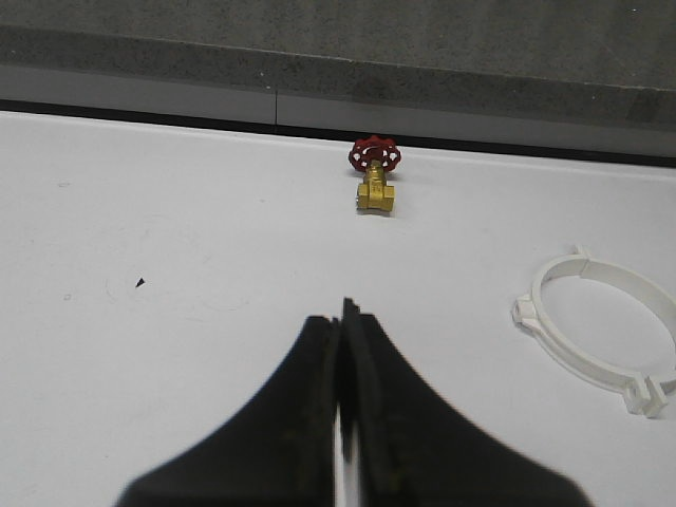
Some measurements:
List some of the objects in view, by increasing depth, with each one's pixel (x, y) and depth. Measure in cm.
white plastic ring: [645, 395], 35.0 cm
brass valve: [374, 156], 51.4 cm

